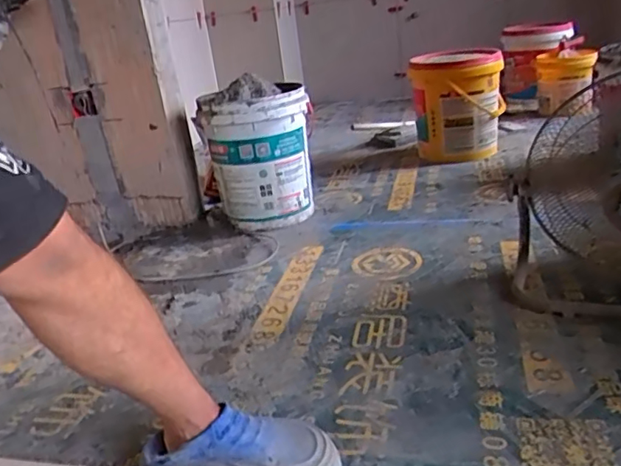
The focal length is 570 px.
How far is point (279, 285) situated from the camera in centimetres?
126.5

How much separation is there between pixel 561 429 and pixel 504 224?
68.9 cm

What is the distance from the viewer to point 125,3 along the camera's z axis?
1.460 metres

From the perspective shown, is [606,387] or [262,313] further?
[262,313]

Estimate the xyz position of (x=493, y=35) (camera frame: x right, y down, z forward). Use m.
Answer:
(0.785, -0.845, 2.434)

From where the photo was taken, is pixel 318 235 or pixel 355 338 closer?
pixel 355 338

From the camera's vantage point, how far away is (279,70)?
282.7cm

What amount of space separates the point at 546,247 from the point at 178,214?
1.028 m

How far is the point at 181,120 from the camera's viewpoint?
164.2cm

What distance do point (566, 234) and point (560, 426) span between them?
1.347 feet

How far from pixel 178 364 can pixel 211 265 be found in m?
0.771

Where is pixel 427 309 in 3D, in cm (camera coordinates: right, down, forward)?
(22.1, 14.5, 107.7)

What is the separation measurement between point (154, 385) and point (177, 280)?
71.2 centimetres

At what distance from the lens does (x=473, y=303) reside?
3.600 feet

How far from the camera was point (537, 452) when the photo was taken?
0.738 m

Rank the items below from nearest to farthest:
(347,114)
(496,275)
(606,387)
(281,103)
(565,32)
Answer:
(606,387) → (496,275) → (281,103) → (565,32) → (347,114)

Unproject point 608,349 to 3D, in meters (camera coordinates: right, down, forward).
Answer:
(0.492, 0.193, 0.939)

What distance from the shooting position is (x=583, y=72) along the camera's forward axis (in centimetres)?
177.6

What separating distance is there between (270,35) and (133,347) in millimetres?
2408

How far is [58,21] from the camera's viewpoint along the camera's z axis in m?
1.521

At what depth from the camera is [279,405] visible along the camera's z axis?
2.887 feet

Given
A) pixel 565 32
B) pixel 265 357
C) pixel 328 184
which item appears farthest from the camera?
pixel 565 32
